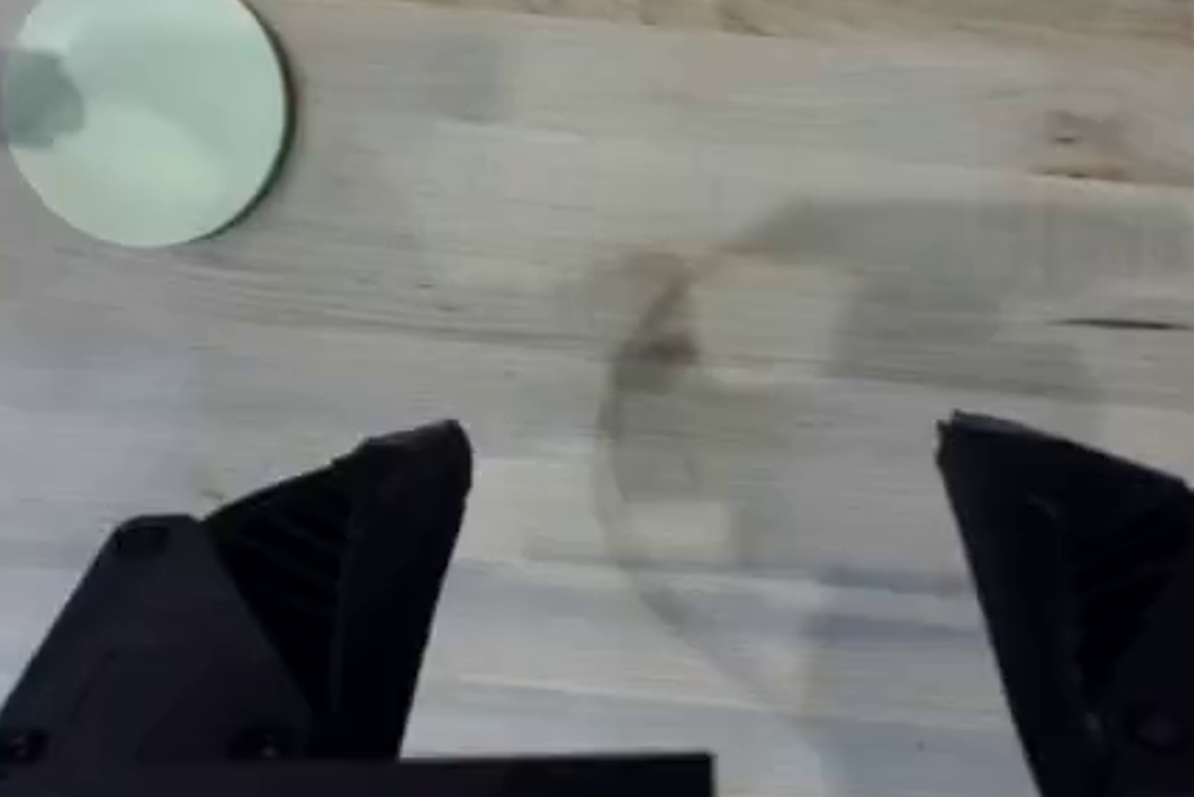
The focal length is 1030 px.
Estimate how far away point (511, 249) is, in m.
0.43
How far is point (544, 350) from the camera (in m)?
0.43
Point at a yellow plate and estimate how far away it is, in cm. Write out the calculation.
Pixel: (145, 99)
Edges: (1, 102), (291, 102)
Size in the image = 291 − 1 = 290 px
Real size ≈ 12.1 cm
Distance = focal length × real size / size in the image = 1030 × 12.1 / 290 = 43.0 cm
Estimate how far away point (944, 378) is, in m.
0.43
